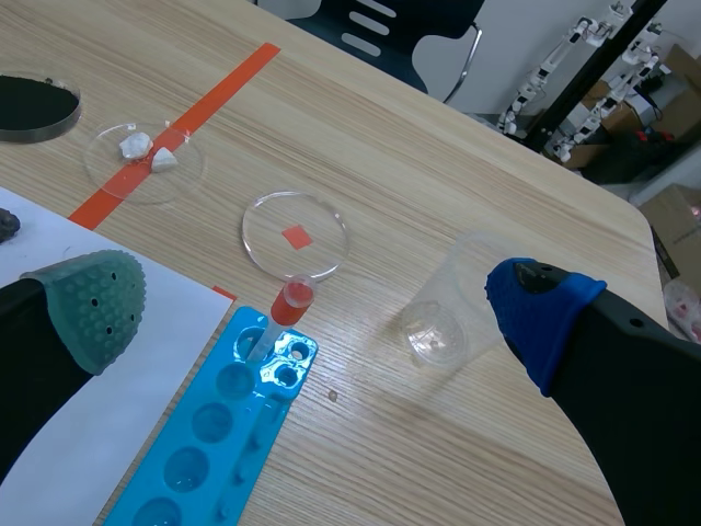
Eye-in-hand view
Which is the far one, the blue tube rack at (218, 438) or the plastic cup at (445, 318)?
The plastic cup is deeper.

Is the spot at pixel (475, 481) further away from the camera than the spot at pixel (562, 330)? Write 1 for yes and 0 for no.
1

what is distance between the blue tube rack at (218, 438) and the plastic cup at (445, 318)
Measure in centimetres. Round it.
That's roughly 17 cm.

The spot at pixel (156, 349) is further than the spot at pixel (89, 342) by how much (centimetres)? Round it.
Roughly 19 cm.

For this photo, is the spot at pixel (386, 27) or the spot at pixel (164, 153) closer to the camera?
Pretty sure it's the spot at pixel (164, 153).

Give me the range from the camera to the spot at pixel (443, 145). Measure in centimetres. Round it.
Depth: 50 cm.

